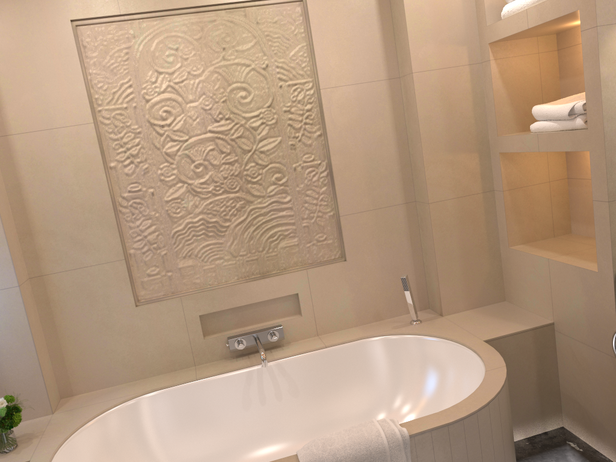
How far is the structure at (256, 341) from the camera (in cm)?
259.1
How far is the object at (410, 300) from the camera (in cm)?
270.4
